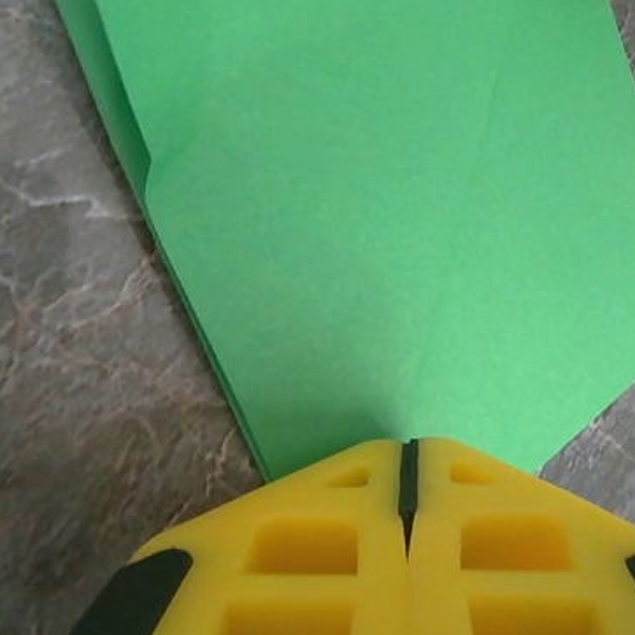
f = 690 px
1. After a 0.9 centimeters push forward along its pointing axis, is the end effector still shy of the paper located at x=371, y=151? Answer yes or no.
yes
